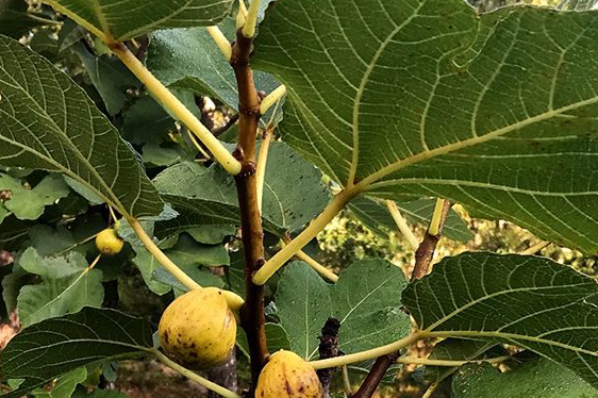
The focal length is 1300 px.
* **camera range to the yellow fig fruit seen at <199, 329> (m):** 0.720
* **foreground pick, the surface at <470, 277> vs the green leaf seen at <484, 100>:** green leaf seen at <484, 100>
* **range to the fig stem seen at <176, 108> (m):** 0.728
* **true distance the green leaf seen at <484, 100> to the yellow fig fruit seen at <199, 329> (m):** 0.205
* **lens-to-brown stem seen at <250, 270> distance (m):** 0.753
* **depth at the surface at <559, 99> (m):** 0.619
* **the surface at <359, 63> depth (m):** 0.652
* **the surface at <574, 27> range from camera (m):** 0.595
